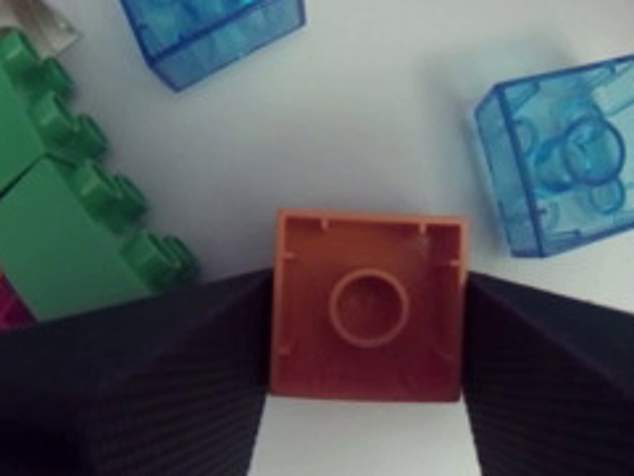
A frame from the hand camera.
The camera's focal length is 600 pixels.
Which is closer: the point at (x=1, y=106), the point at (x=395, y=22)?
point at (x=1, y=106)
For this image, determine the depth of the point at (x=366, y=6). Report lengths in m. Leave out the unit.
0.122
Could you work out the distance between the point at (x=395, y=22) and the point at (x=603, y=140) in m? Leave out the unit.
0.051
